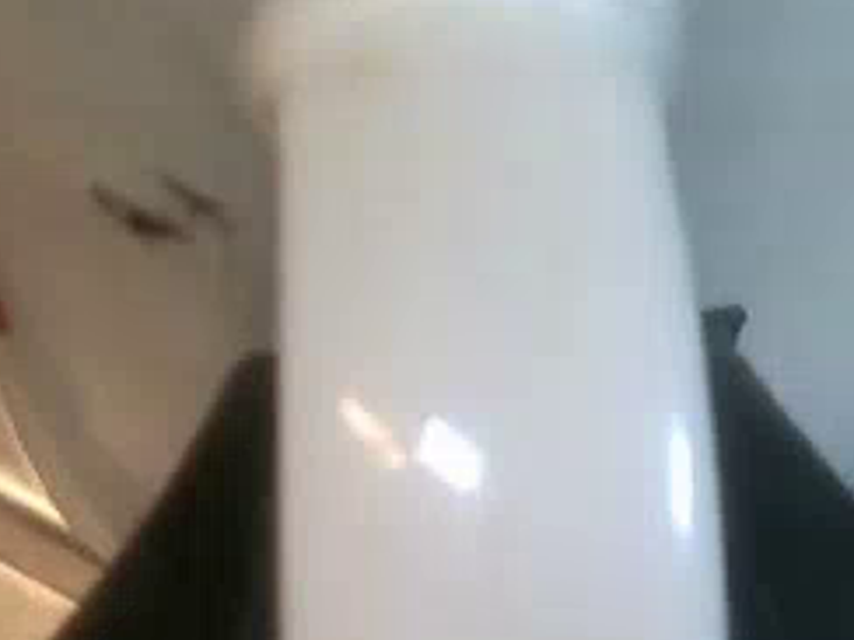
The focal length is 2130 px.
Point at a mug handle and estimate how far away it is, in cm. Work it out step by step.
Pixel: (488, 337)
Endpoints: (273, 401), (707, 388)
Apparent span = sqrt((707 - 273)^2 + (401 - 388)^2) = 434 px
True span ≈ 1.7 cm
Depth = focal length * true span / apparent span = 2130 * 1.7 / 434 = 8.3 cm
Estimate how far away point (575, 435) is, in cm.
8.2
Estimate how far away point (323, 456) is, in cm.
8.3
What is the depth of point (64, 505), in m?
0.161
